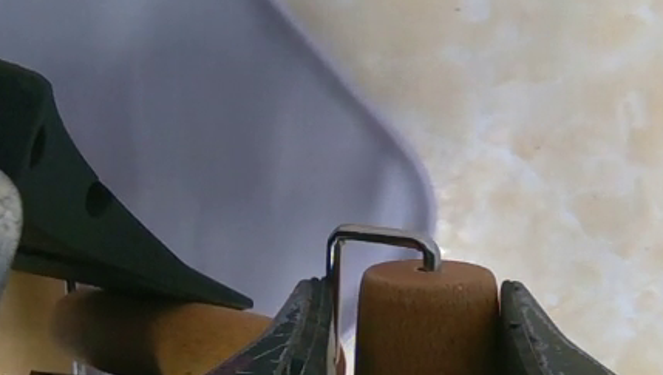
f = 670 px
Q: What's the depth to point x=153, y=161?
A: about 24.3 centimetres
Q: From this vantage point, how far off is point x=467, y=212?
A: about 25.0 centimetres
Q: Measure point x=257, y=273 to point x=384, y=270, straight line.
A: about 12.3 centimetres
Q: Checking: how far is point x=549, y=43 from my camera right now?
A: about 24.3 centimetres
